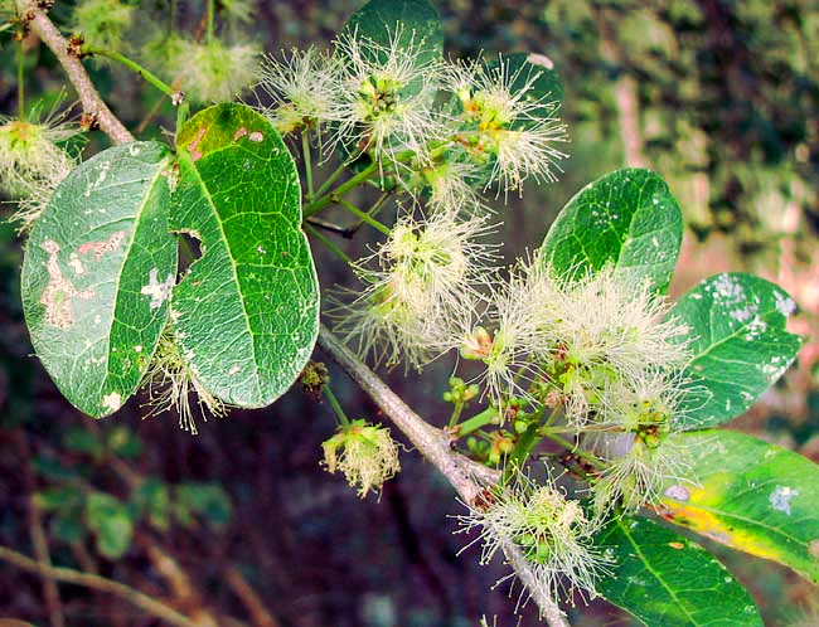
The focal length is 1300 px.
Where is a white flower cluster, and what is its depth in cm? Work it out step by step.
Pixel: (416, 113)
Edge pixels: (260, 76), (562, 154)
Span in the image = sqrt((562 - 260)**2 + (154 - 76)**2) = 312 px
Actual span ~ 4.5 cm
Distance = focal length * actual span / span in the image = 1300 * 4.5 / 312 = 18.8 cm
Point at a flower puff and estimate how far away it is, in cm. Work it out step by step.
Pixel: (417, 290)
Edge pixels: (360, 355), (478, 218)
Span in the image = sqrt((478 - 360)**2 + (355 - 218)**2) = 181 px
Actual span ~ 2.6 cm
Distance = focal length * actual span / span in the image = 1300 * 2.6 / 181 = 18.7 cm
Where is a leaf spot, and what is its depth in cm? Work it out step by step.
Pixel: (58, 290)
Edge pixels: (51, 239), (64, 327)
Span in the image = sqrt((64 - 51)**2 + (327 - 239)**2) = 89 px
Actual span ~ 1.1 cm
Distance = focal length * actual span / span in the image = 1300 * 1.1 / 89 = 16.1 cm
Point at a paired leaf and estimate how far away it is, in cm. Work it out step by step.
Pixel: (243, 259)
Edge pixels: (228, 103), (253, 406)
Span in the image = sqrt((253 - 228)**2 + (406 - 103)**2) = 304 px
Actual span ~ 3.7 cm
Distance = focal length * actual span / span in the image = 1300 * 3.7 / 304 = 15.8 cm
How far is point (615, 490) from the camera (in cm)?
18.0
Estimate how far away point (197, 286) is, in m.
0.159
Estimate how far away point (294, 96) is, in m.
0.187
